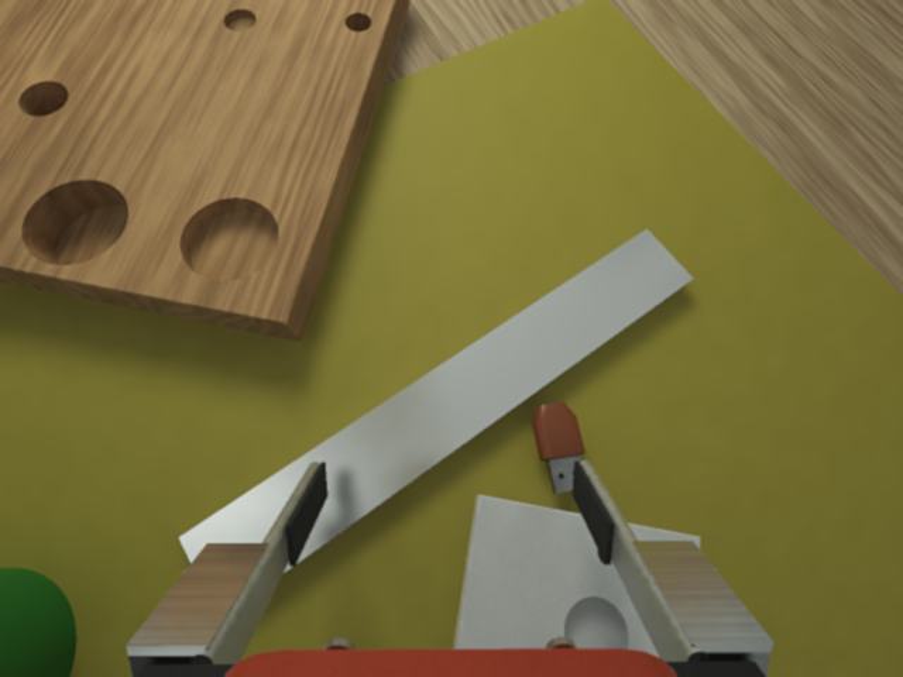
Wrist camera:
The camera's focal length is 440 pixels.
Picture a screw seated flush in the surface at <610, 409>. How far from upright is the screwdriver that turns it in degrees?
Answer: 0 deg
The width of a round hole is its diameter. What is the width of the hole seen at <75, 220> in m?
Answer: 0.039 metres
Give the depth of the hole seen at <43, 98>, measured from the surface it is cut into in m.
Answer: 0.012 metres
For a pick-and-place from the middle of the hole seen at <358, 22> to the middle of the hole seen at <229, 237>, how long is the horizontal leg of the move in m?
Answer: 0.128 metres
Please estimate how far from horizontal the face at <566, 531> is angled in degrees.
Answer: 0 deg
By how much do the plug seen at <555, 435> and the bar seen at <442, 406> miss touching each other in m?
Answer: 0.005 metres
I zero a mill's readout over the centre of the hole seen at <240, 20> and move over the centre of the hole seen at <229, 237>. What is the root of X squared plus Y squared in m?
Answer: 0.119 metres
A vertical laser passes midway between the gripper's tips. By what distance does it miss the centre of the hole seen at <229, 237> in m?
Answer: 0.124 metres
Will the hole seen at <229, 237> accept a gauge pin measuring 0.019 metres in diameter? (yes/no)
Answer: yes
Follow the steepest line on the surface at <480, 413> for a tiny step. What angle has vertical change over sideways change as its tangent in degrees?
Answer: 0 deg
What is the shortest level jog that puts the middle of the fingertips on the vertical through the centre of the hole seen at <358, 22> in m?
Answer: 0.215 metres
